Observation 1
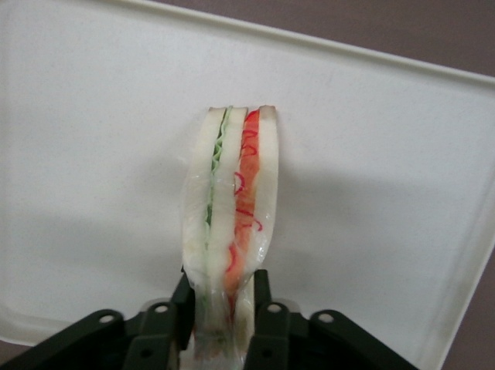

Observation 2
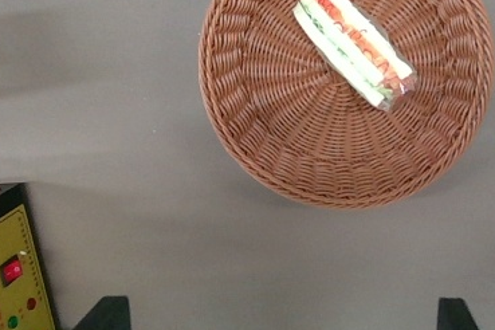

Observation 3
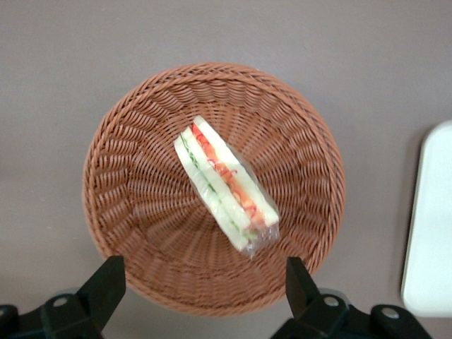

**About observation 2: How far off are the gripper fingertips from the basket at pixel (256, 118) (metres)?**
0.424 m.

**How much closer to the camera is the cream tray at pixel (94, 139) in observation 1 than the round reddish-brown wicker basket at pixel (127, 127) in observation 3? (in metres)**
0.093 m.

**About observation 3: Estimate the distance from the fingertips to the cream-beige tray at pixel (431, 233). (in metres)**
0.357 m.

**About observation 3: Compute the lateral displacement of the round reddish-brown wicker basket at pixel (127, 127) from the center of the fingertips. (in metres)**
0.099 m to the left.

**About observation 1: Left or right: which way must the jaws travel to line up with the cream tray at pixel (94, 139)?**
Left.

